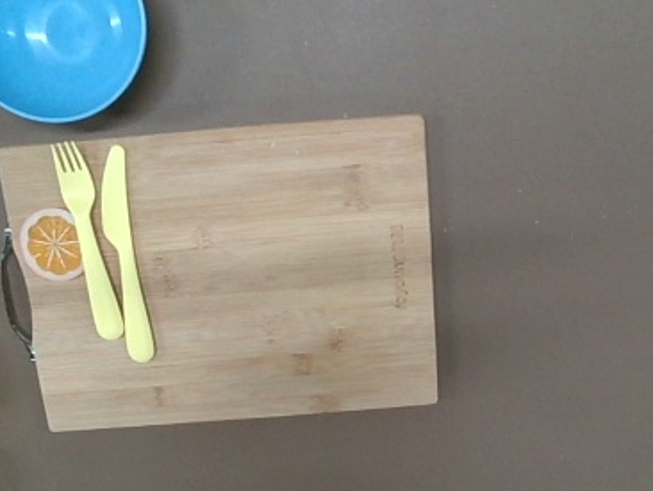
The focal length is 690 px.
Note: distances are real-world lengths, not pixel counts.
how far between the point at (523,331) and the point at (625,402)
11.3 cm
what is distance of the point at (529,391) to the camera
58.2 cm
what depth is the point at (248,24) at
52.8 cm
Are the camera and the point at (477,161) less than 28 cm apart? Return a boolean.
false
Estimate how far from the lens the point at (389,150) is.
53.4 cm
